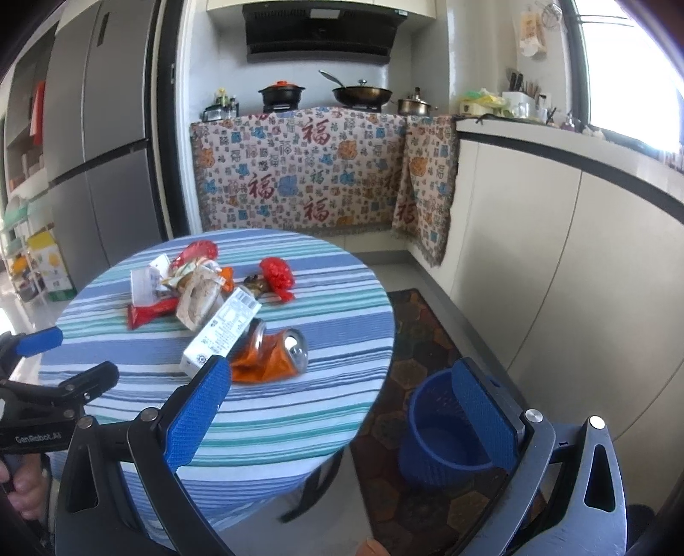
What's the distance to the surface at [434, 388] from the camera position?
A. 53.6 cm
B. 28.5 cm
A.
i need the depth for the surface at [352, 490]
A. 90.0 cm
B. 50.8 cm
B.
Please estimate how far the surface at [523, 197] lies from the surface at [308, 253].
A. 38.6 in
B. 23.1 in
B.
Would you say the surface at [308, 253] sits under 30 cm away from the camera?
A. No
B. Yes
A.
